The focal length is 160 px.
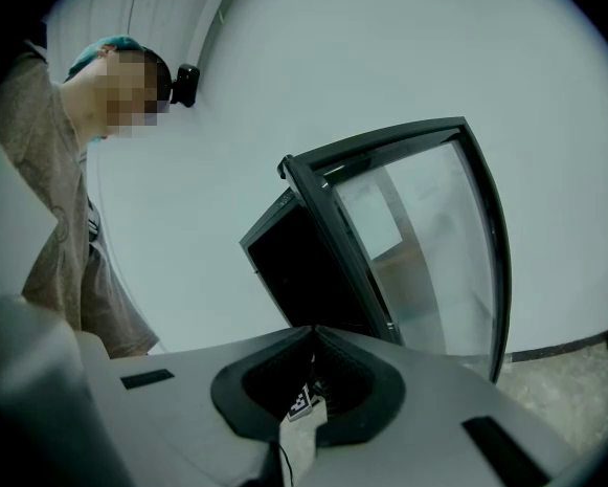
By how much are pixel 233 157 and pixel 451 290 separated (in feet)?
4.417

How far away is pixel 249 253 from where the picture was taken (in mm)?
471

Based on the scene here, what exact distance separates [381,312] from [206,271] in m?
1.000

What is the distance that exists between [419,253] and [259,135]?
94.3cm

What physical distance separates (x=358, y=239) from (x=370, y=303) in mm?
77

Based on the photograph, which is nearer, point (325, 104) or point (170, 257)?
point (325, 104)

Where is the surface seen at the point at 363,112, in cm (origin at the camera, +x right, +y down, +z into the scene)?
(19.5, -44.7, 42.6)

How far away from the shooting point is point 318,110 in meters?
0.522

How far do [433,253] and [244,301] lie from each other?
1027 millimetres

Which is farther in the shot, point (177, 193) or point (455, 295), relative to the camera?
point (177, 193)

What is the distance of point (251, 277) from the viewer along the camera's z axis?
102.2 cm

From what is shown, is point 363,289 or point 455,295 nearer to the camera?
point 363,289

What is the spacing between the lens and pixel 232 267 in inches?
38.40

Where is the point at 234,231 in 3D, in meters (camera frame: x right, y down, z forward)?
(-0.471, -0.078, 1.039)

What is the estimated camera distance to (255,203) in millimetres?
957

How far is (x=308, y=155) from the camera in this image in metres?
0.152

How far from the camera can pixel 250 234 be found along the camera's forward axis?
0.409 meters

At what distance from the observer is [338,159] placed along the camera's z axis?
0.157 m

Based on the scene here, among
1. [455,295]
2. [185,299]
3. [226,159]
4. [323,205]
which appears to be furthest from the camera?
[226,159]

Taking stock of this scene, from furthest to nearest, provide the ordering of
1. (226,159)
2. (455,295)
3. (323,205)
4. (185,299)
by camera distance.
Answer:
(226,159)
(185,299)
(455,295)
(323,205)

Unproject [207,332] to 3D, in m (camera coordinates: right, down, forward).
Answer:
(-0.579, 0.523, 0.796)

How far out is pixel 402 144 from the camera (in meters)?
0.163

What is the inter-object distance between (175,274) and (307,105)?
1.101 metres
